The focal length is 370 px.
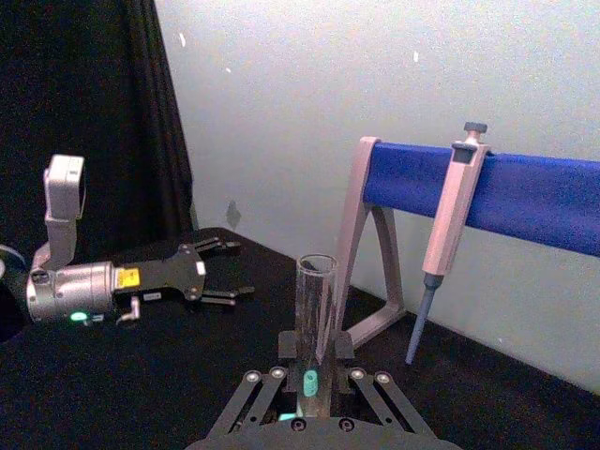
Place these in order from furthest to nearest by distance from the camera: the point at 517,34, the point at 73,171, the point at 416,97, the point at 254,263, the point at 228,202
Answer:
the point at 228,202, the point at 254,263, the point at 416,97, the point at 517,34, the point at 73,171

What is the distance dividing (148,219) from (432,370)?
0.834 metres

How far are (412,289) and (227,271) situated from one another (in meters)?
0.353

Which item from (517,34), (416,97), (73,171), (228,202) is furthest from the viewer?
(228,202)

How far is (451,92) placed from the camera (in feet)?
1.441

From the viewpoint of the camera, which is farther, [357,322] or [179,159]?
[179,159]

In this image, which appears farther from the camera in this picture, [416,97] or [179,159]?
[179,159]

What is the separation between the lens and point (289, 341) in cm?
14.9

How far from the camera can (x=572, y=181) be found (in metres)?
0.276

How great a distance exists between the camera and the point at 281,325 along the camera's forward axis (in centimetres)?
55.0

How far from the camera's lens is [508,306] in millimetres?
456

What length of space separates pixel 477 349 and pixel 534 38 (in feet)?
1.203

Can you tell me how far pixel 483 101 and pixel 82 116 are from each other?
844 millimetres

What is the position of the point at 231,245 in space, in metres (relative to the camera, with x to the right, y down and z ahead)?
(-0.085, 0.025, 0.472)

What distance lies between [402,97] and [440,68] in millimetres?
60

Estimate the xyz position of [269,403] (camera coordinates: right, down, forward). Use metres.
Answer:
(-0.009, 0.058, 0.120)

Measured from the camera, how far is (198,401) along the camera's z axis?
415mm

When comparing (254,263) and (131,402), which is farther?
(254,263)

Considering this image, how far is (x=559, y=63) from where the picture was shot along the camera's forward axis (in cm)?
35.4

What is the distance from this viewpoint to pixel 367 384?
0.427 ft

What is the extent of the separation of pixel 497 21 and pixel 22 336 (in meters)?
0.738

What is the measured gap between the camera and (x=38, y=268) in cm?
34.8

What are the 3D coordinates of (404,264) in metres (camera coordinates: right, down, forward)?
(0.161, 0.060, 0.558)
